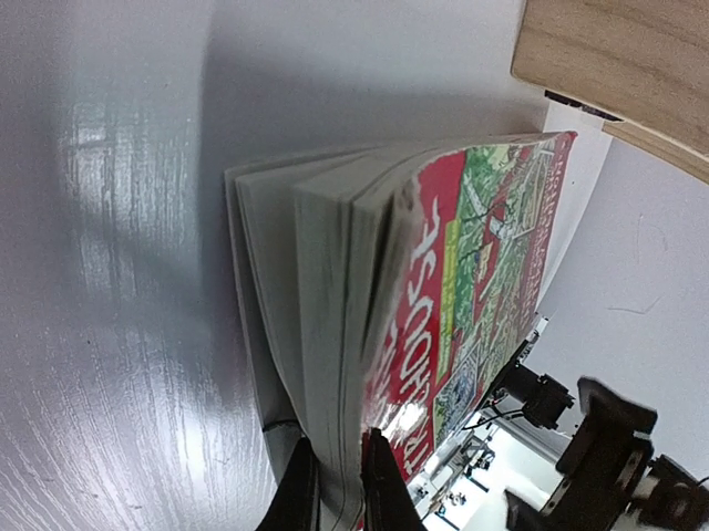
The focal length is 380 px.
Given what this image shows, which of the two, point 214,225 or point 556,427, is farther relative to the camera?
point 556,427

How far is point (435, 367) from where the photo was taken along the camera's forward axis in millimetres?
107

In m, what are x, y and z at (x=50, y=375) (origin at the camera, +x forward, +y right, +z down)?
(0.053, -0.054, 0.022)

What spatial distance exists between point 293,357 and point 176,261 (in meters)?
0.03

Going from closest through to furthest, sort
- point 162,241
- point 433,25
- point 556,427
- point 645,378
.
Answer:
point 162,241 < point 433,25 < point 556,427 < point 645,378

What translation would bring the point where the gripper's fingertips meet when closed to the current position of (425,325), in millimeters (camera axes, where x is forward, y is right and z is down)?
(-2, 20, -36)

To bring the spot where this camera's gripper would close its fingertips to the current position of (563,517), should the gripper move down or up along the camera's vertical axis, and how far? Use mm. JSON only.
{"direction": "down", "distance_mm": 139}

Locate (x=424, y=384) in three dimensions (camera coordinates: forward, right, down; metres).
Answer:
(0.105, 0.023, 0.037)

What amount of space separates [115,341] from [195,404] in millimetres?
34

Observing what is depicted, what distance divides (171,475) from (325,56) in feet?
0.39

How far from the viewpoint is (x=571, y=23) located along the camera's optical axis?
104mm

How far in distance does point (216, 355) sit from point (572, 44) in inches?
6.12

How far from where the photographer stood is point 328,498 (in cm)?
7.8

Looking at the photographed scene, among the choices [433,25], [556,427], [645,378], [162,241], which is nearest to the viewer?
[162,241]

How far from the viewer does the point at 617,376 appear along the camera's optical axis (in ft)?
2.17

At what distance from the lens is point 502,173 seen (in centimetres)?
10.3

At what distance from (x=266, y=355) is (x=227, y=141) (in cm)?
5.6

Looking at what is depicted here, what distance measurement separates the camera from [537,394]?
58.4cm

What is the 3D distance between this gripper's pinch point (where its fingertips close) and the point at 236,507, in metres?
0.09

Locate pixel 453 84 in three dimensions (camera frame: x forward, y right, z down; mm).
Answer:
(102, 33, -52)

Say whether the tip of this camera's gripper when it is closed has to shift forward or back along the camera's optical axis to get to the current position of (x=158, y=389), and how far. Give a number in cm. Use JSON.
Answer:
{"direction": "back", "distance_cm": 1.8}

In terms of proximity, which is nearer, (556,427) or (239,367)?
(239,367)

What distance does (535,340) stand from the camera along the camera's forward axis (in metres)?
0.76

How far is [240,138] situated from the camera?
0.206ft

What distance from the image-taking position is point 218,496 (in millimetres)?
121

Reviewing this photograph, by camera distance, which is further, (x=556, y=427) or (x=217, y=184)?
(x=556, y=427)

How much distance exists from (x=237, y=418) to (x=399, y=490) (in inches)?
2.26
